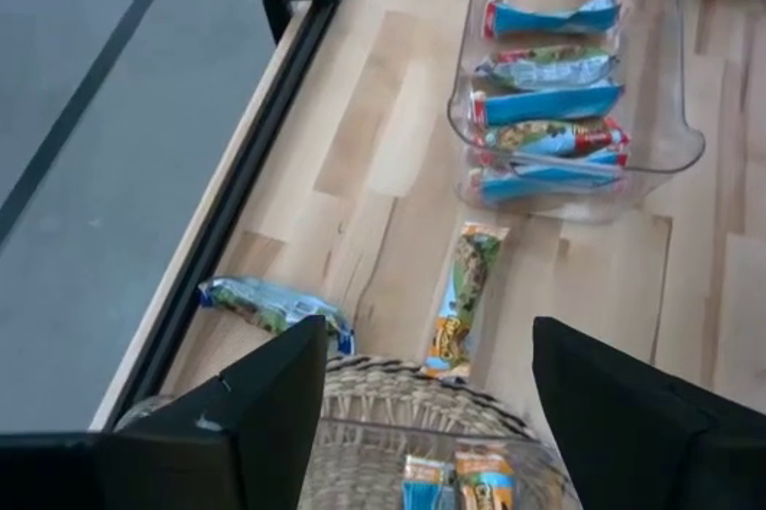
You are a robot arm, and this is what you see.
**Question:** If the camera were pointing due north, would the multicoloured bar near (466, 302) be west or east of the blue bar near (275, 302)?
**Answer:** east

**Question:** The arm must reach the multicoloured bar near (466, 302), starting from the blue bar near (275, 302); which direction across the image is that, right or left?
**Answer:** right

